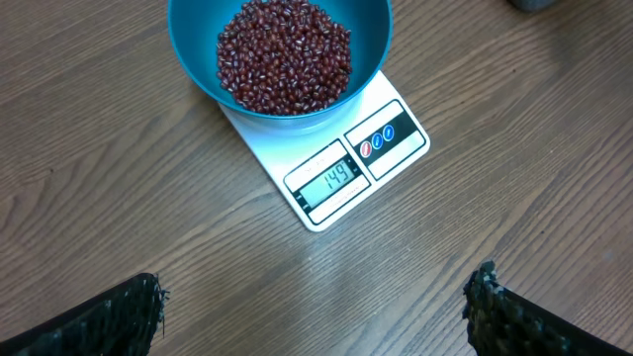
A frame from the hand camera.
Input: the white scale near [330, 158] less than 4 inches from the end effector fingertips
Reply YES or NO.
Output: NO
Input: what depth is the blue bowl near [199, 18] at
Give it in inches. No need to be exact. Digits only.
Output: 10
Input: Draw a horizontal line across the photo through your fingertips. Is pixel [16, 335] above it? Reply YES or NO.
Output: NO
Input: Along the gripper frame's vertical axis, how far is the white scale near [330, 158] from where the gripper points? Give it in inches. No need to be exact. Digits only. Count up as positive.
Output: -2
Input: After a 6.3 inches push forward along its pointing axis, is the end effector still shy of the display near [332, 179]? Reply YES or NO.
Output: YES
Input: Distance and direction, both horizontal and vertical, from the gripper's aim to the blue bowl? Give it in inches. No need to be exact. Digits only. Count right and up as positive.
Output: [-4, 3]
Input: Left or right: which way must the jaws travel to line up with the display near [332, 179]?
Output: right
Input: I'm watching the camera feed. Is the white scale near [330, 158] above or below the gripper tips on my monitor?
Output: above
